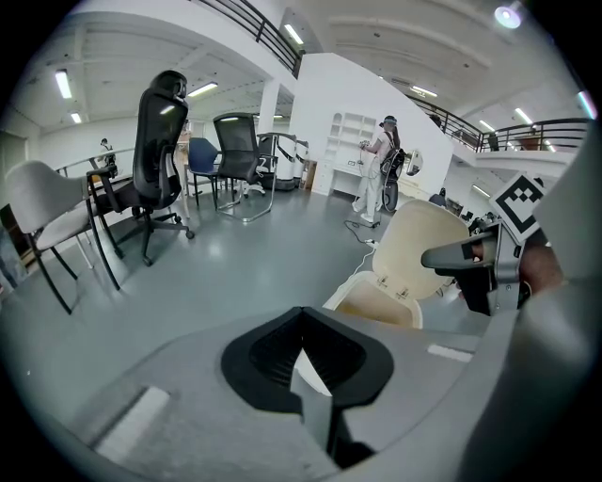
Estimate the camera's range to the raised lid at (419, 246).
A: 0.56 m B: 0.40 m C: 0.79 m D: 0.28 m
D
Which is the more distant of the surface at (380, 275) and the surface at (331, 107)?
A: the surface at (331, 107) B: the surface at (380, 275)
A
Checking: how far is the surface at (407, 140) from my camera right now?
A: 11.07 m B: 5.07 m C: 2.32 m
C
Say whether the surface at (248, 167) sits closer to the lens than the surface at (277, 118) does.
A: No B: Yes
B
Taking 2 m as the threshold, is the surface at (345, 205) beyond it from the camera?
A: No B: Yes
B
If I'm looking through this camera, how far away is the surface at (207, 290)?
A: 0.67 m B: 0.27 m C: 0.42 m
A
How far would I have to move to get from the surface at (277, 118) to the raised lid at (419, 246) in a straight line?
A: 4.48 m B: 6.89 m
B
